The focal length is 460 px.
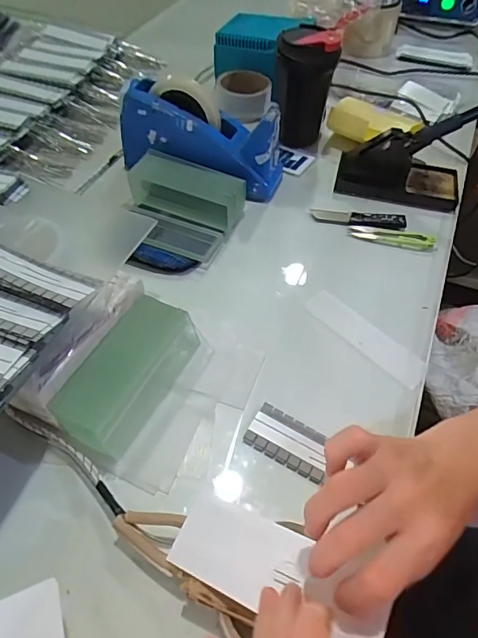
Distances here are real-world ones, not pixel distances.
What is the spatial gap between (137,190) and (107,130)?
0.19 metres

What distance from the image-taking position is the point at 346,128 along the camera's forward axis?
26.84 inches

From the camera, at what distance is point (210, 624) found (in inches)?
12.78

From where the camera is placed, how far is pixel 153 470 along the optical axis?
15.31 inches

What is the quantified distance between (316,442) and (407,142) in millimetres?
418

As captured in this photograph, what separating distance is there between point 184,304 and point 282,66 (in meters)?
0.36

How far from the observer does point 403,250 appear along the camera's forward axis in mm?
568

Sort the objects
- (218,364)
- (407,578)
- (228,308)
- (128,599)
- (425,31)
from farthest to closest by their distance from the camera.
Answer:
1. (425,31)
2. (228,308)
3. (218,364)
4. (128,599)
5. (407,578)

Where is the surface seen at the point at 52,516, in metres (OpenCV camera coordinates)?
(-0.147, 0.156, 0.364)

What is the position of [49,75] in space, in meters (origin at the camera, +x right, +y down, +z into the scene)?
(-0.305, -0.393, 0.747)

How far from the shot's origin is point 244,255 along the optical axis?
0.56m

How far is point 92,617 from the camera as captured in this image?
1.056 feet

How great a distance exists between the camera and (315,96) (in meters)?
0.67

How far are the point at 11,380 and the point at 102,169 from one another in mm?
395

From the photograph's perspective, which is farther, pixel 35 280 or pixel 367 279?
pixel 367 279

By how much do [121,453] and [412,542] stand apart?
24.1cm

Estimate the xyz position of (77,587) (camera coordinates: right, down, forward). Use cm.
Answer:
(-11.6, 19.3, 33.2)

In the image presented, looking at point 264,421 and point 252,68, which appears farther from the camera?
point 252,68

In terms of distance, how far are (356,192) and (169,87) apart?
11.03 inches

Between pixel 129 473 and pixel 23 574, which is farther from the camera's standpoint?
pixel 129 473

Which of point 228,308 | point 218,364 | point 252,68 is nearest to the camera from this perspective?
point 218,364

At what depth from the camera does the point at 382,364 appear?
46.4 centimetres

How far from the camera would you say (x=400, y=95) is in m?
0.78
